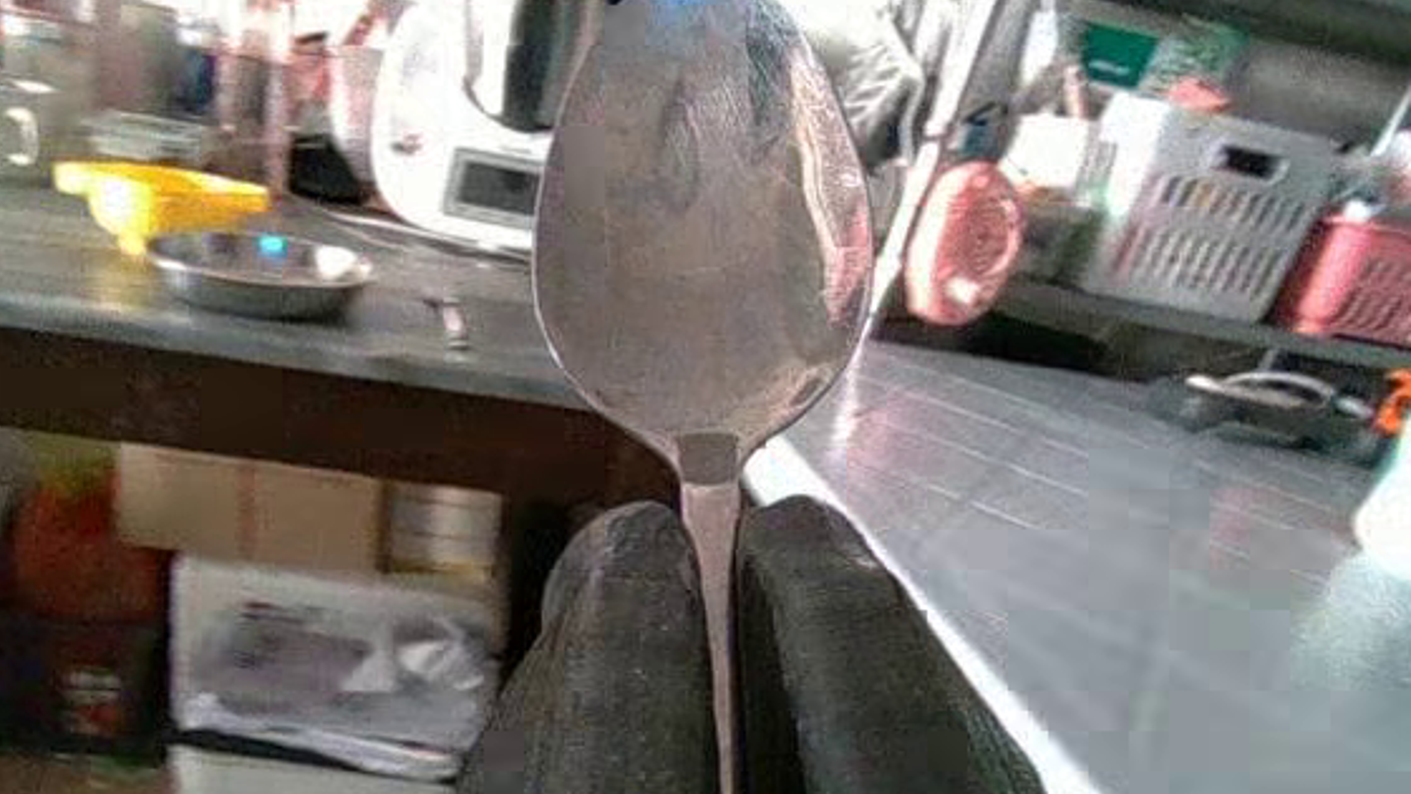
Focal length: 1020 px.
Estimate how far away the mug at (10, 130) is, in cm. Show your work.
Real span ≈ 8.6 cm
Edge pixels: (10, 79), (10, 177)
Span in pixels = 177 − 79 = 98 px
Depth = focal length × real span ÷ span in pixels = 1020 × 8.6 ÷ 98 = 89.5 cm
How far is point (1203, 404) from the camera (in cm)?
88.3
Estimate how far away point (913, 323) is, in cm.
103.7
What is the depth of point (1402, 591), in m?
0.584
